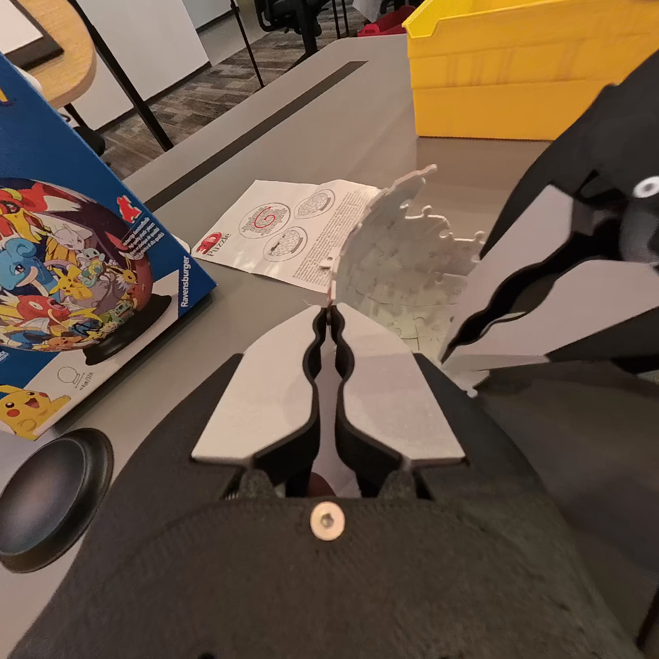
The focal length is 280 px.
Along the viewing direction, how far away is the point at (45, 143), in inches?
The depth is 6.9 in.
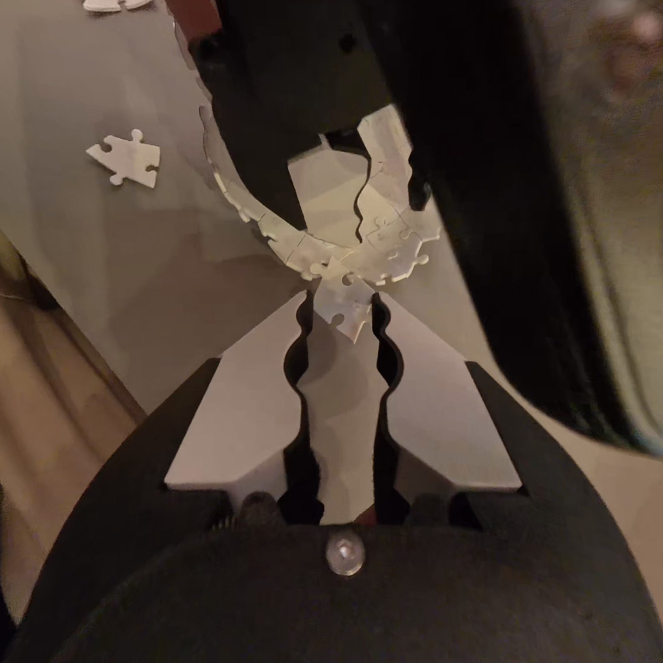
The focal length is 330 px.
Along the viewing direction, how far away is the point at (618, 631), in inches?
The depth is 1.7 in.
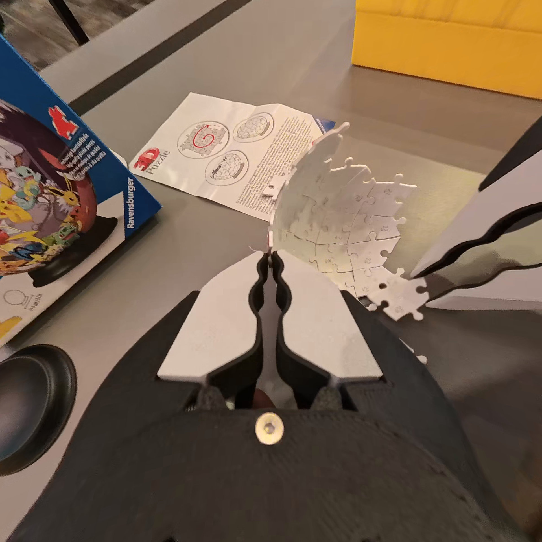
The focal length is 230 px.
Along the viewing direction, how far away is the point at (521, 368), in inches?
The depth is 6.0 in.
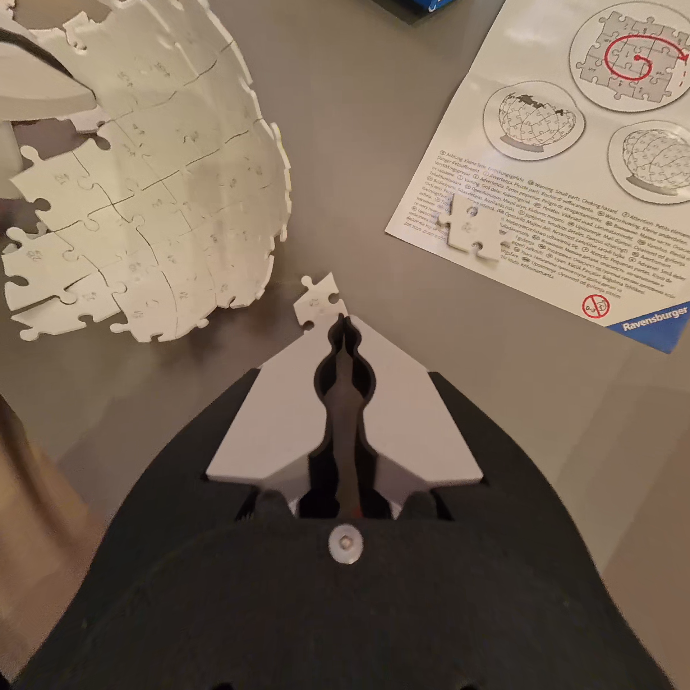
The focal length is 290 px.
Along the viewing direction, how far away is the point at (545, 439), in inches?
The depth is 5.5 in.
